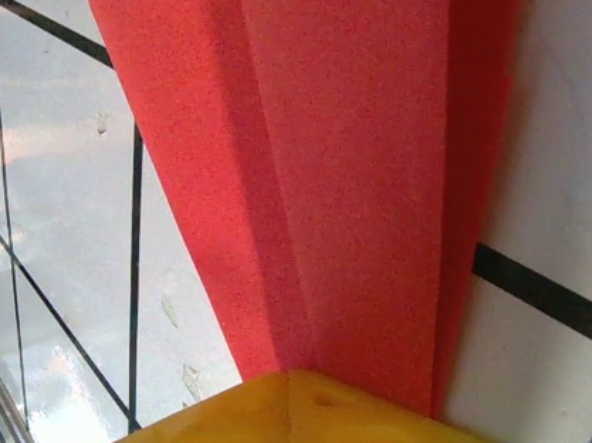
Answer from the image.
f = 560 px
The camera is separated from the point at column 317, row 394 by 8.2 cm.
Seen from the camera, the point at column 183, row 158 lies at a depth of 10.3 cm.
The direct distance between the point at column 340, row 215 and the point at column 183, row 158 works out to 4.0 cm.
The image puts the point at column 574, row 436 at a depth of 6.3 cm.
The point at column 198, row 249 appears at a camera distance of 10.7 cm.
